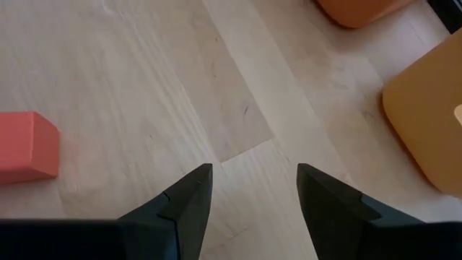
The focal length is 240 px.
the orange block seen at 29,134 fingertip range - 108 mm.
